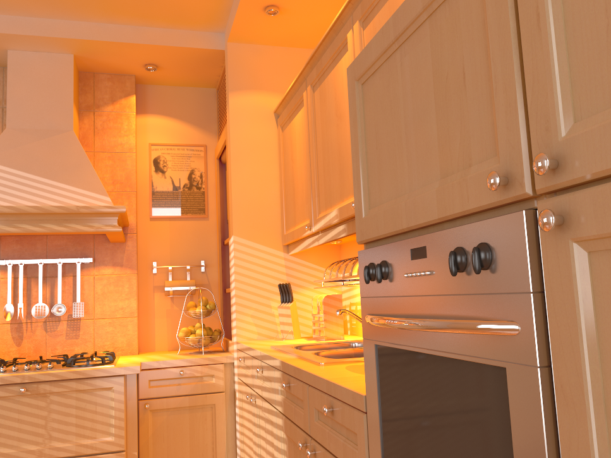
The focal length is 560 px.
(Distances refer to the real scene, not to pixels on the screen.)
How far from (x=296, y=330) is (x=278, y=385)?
0.87 m

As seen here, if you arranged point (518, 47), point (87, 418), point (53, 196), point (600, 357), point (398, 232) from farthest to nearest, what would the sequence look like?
point (53, 196), point (87, 418), point (398, 232), point (518, 47), point (600, 357)

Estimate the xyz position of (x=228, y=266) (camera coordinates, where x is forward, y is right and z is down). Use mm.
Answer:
(3668, -505, 244)

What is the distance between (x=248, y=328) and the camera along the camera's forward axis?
2.96 metres

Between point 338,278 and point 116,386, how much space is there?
1253 mm

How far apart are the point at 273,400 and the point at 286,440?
185 millimetres

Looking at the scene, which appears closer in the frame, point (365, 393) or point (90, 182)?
point (365, 393)

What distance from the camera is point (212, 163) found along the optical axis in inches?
147

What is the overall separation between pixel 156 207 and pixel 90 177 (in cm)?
66

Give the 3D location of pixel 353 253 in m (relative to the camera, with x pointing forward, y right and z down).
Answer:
(2.95, 0.25, 0.13)

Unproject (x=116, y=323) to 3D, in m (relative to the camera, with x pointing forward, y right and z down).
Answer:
(3.30, -1.11, 0.56)

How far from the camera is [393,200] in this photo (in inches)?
42.2

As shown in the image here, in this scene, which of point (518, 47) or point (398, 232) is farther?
point (398, 232)

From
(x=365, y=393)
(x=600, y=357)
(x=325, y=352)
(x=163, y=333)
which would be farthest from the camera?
(x=163, y=333)

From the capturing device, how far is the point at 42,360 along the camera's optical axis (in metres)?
2.90

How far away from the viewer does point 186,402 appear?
2.92m

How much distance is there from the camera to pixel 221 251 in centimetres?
360

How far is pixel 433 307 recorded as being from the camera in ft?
3.02

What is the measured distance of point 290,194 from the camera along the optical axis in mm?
2922

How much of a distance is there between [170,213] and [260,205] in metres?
0.83

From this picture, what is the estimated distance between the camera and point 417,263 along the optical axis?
0.97 meters

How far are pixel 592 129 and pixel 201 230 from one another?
3.22 meters
